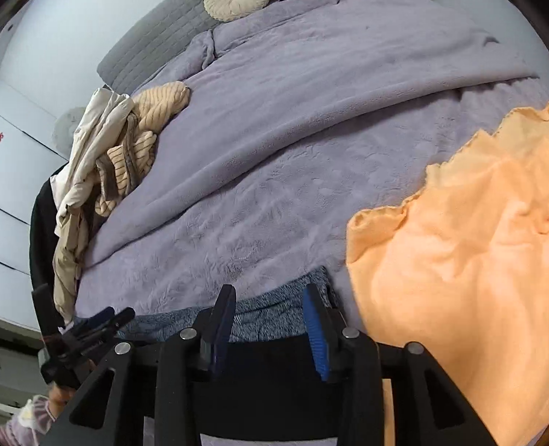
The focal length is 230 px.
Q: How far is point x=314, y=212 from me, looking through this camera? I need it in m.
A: 0.245
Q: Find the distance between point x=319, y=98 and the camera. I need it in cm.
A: 27.9
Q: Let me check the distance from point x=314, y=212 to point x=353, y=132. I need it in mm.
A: 118
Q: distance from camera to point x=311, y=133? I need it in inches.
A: 10.6
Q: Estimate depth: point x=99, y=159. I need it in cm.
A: 44.9
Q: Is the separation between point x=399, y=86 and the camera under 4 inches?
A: No.
